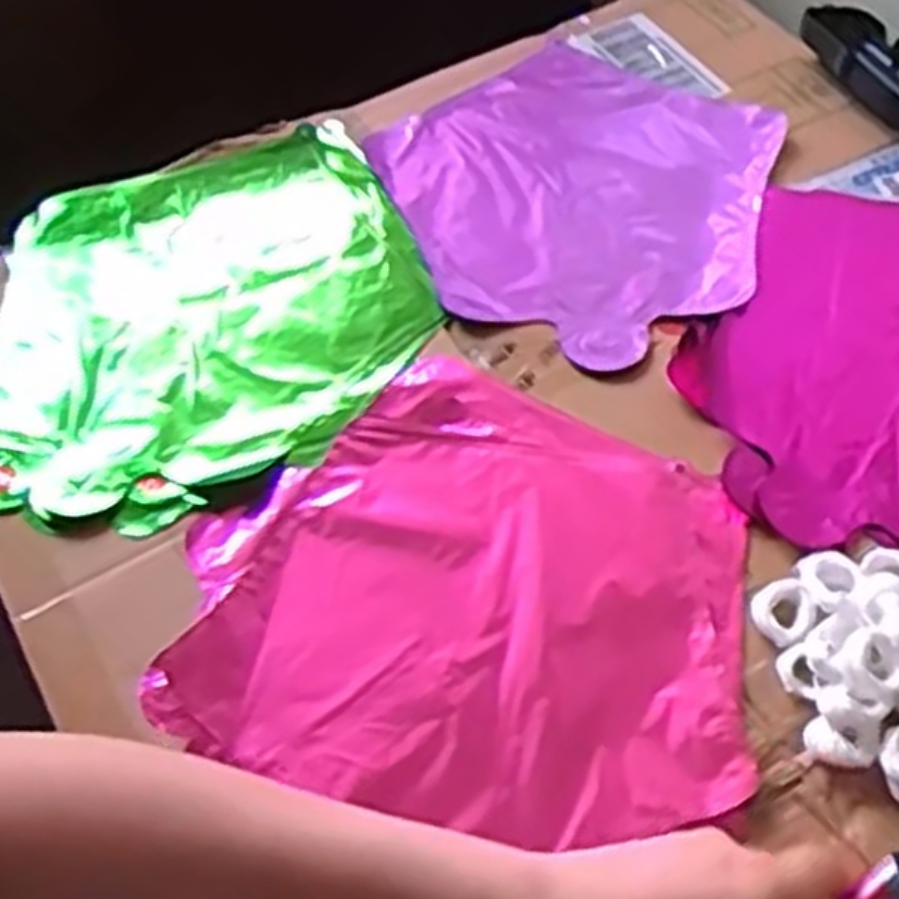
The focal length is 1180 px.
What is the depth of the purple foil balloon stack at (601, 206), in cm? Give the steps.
Endpoints: (363, 144), (784, 144)
Real size ≈ 23.8 cm
Apparent size = 784 - 363 = 421 px
Distance = focal length * real size / apparent size = 1180 * 23.8 / 421 = 66.7 cm
